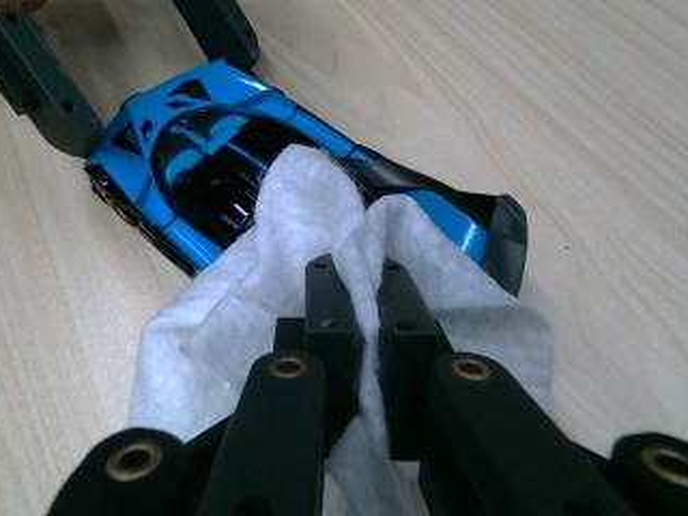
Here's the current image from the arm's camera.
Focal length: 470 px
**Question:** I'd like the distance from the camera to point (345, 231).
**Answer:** 9.3 centimeters

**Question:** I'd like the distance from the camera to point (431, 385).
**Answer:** 6.9 centimeters

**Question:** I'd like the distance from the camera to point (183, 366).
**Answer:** 9.2 centimeters

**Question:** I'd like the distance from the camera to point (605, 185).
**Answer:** 16.6 centimeters

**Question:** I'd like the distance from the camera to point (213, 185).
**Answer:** 14.1 centimeters

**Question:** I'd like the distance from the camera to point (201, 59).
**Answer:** 20.3 centimeters

